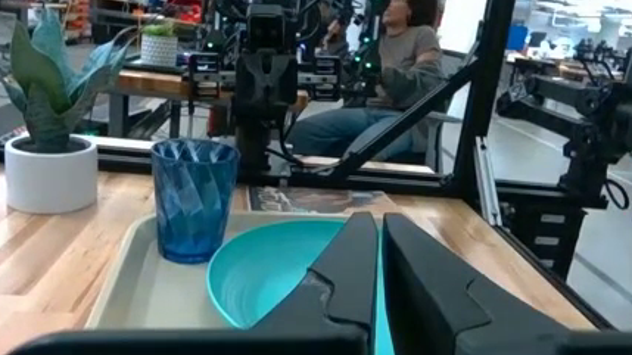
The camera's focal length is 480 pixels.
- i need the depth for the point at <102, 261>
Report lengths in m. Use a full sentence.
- The point at <102, 261> lies at roughly 0.506 m from the camera.
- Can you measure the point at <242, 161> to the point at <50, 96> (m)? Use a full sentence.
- The Euclidean distance from the point at <242, 161> to the point at <50, 96> measures 0.289 m.
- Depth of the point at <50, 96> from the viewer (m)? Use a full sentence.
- In this image, the depth of the point at <50, 96> is roughly 0.555 m.
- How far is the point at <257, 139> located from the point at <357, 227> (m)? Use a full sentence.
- The actual distance between the point at <257, 139> and the point at <357, 227> is close to 0.673 m.
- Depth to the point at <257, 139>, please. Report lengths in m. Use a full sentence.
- The distance from the camera to the point at <257, 139> is 0.757 m.
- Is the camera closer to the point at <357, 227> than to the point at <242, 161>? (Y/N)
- Y
